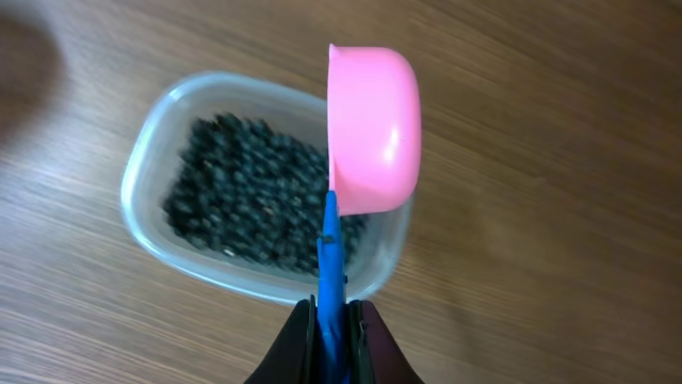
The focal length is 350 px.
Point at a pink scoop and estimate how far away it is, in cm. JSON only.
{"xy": [373, 92], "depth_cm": 13.0}
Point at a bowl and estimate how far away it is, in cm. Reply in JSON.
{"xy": [211, 94], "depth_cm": 20.8}
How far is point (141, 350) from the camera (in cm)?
23.7
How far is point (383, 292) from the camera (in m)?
0.273
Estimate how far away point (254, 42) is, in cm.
28.9
